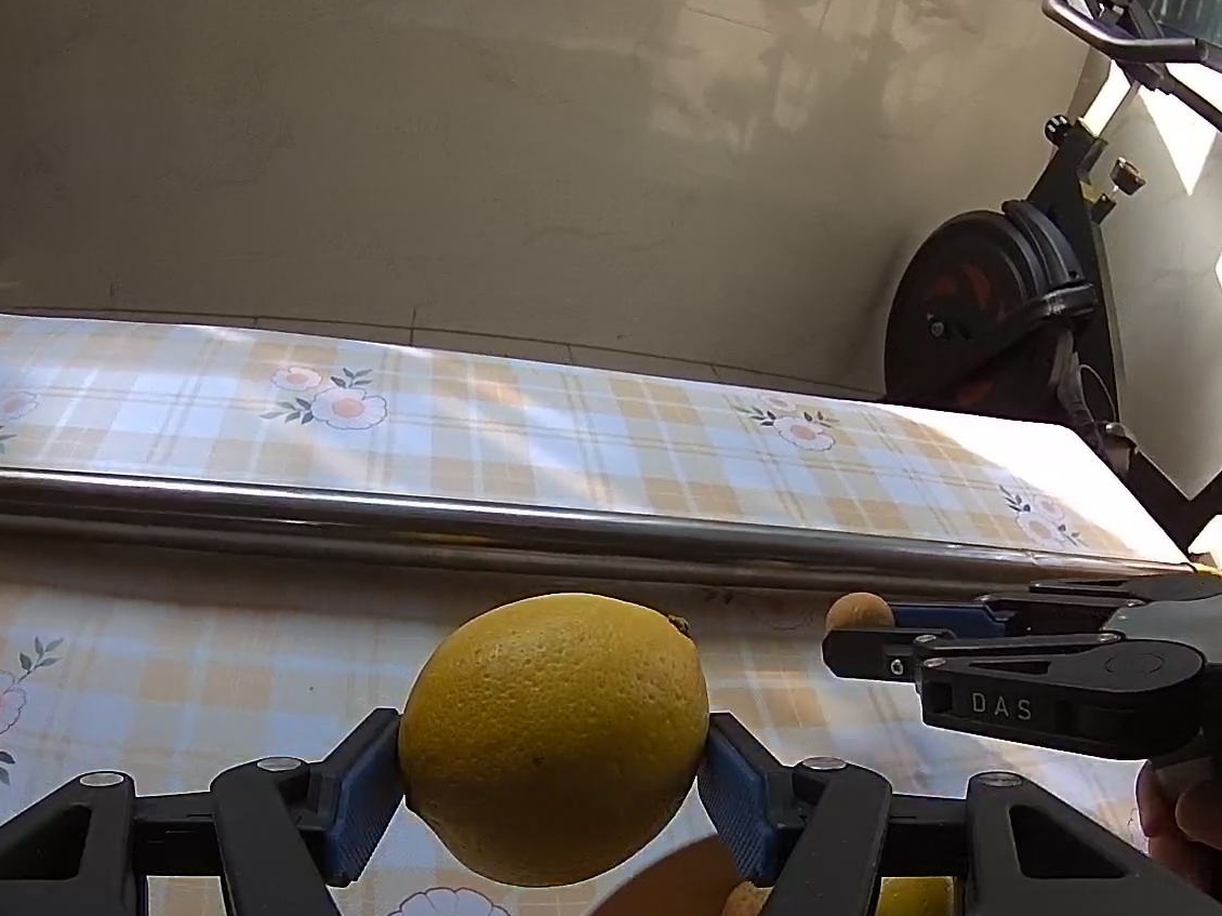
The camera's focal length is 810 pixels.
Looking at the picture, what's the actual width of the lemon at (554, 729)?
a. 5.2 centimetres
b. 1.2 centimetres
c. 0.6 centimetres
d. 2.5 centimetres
a.
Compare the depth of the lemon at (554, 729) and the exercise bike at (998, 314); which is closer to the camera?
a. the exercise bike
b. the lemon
b.
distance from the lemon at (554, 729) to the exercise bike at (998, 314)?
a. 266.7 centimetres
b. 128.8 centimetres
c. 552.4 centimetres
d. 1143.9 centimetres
b.
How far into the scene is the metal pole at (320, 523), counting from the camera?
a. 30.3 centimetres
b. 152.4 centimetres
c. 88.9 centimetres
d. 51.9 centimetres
a.
